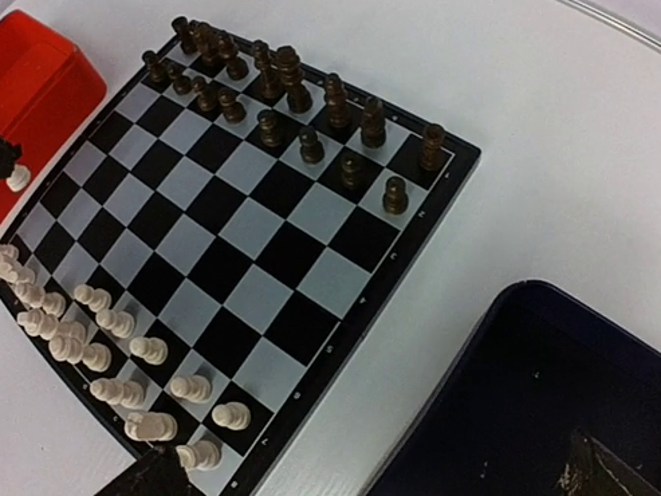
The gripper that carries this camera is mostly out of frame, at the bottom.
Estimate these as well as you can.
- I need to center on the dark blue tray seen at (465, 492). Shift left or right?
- right
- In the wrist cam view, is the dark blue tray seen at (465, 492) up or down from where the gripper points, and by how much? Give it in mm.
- 139 mm down
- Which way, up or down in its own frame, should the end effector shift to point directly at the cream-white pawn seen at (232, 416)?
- down
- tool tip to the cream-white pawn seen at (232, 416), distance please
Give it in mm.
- 160 mm
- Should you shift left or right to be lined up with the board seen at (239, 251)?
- left
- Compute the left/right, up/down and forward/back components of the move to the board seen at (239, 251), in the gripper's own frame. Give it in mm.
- 79 mm left, then 39 mm down, then 183 mm forward
